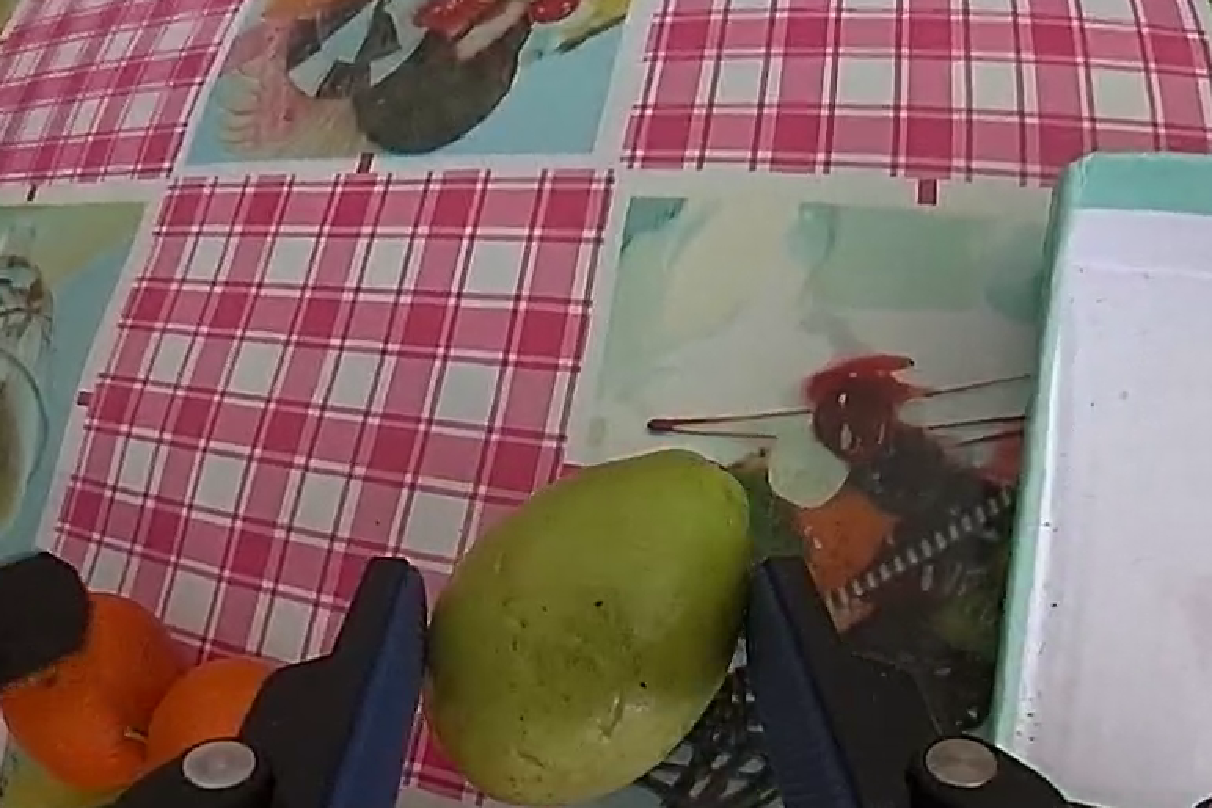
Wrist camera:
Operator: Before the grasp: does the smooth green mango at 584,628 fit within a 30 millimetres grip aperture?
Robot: Nope
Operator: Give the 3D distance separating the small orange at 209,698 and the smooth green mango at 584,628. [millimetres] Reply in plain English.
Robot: The 3D distance between the small orange at 209,698 and the smooth green mango at 584,628 comes to 73 millimetres.
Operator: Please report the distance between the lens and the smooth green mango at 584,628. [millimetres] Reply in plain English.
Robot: The camera sees the smooth green mango at 584,628 at a depth of 108 millimetres.
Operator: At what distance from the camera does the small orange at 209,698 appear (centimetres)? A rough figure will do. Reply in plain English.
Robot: The small orange at 209,698 appears at a camera distance of 14 centimetres.
